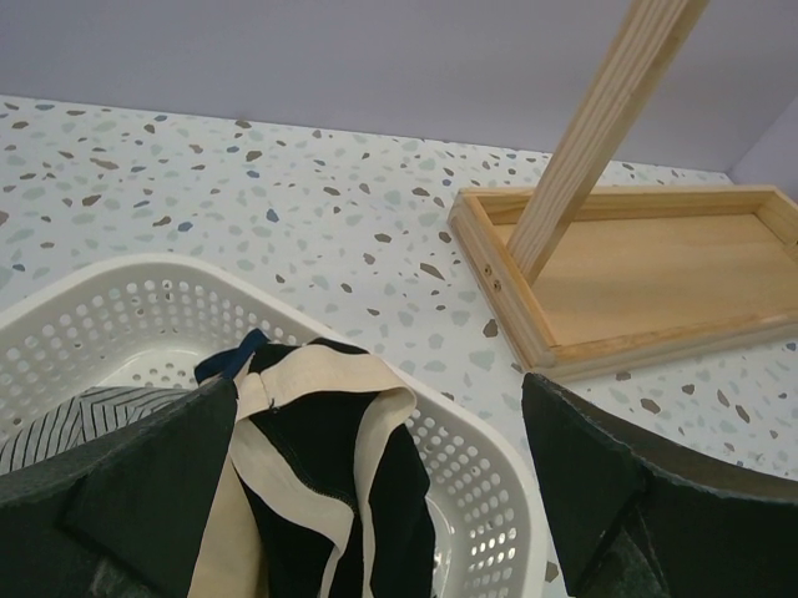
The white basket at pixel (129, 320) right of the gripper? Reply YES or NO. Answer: NO
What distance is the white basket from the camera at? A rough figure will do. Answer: 37 centimeters
